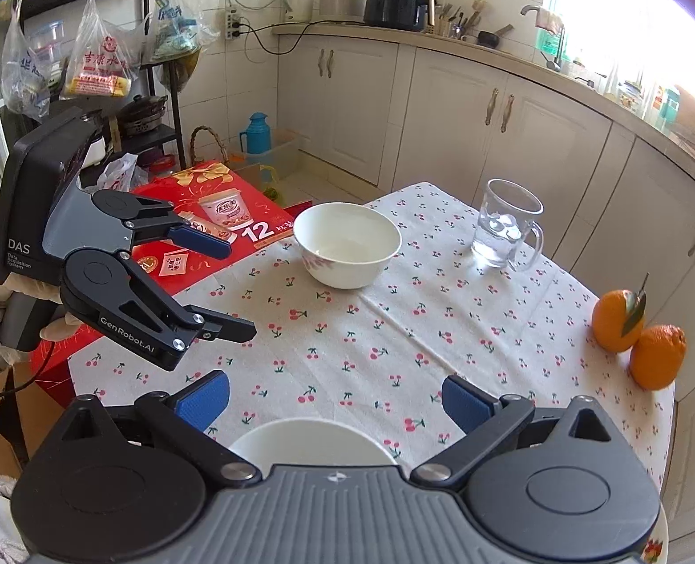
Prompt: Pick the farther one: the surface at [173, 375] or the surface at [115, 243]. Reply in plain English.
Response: The surface at [173, 375], it's more distant.

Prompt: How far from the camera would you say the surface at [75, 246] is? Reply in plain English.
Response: Roughly 5.6 inches from the viewpoint.

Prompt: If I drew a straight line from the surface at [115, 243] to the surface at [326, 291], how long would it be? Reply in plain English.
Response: Estimated: 8.5 inches.

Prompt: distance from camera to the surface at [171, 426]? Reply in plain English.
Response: 2.7 inches or so.

